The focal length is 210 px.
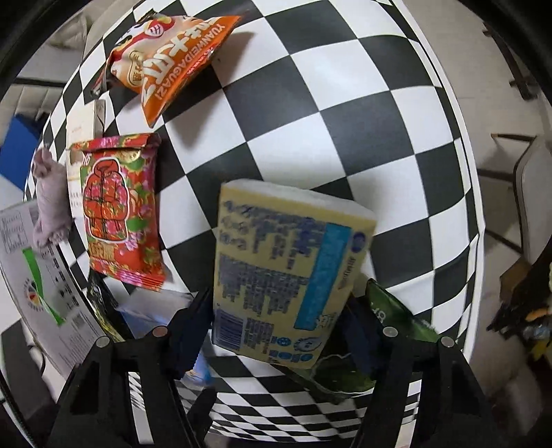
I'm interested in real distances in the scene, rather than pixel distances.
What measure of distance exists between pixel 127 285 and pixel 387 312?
20.4 centimetres

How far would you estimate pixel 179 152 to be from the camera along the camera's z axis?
110 mm

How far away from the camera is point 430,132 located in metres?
0.08

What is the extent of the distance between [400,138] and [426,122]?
0.02 metres

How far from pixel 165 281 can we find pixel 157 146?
0.10m

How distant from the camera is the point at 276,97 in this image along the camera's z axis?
0.306ft

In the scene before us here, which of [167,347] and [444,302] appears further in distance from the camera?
[444,302]

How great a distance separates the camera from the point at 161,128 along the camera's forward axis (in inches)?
4.20

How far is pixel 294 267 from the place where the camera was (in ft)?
0.26

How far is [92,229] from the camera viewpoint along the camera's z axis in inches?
4.36

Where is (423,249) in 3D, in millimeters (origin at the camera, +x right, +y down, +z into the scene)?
(91, 10, 106)

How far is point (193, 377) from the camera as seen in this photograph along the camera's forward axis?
136 mm

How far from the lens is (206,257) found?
13.0 cm

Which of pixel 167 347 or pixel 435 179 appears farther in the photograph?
pixel 435 179

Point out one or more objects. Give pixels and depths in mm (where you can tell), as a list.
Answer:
- green bag [397,317]: 98 mm
- grey plush toy [48,203]
- yellow tissue pack [283,272]: 79 mm
- orange snack bag [169,62]

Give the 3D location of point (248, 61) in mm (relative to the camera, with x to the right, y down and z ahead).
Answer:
(-14, -95, 88)

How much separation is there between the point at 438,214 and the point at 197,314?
141 millimetres

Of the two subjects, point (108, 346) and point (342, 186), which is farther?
point (342, 186)
